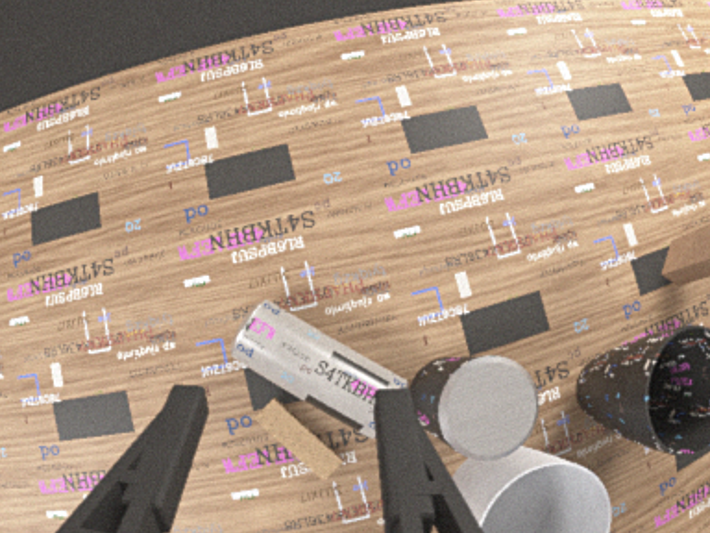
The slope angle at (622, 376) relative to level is 85°.
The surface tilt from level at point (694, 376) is 85°.
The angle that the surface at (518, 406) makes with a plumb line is 90°.
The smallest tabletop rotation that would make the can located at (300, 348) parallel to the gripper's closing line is 30°.
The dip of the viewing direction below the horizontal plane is 79°.
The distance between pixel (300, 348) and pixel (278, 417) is 7cm.
